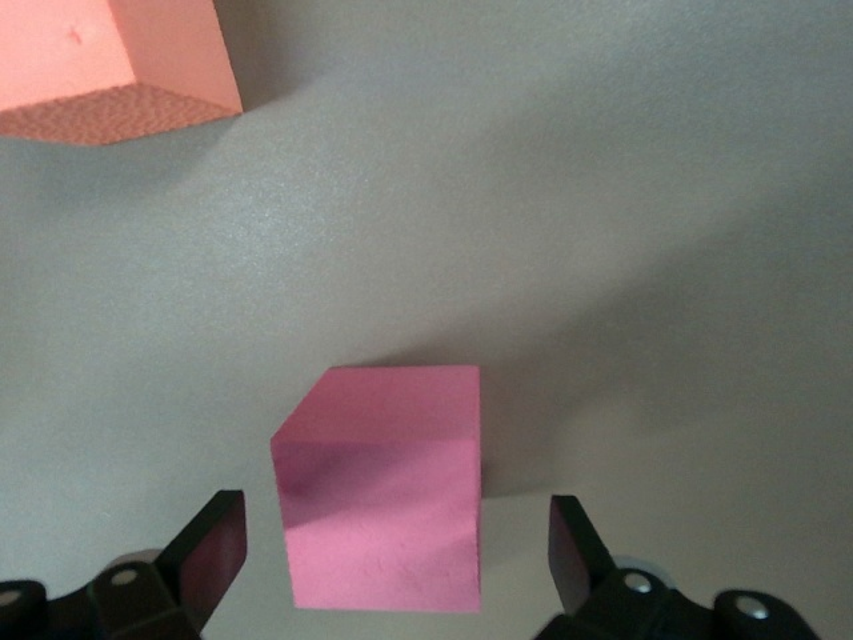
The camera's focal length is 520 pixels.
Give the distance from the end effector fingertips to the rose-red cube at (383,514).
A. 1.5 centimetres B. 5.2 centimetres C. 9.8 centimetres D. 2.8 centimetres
A.
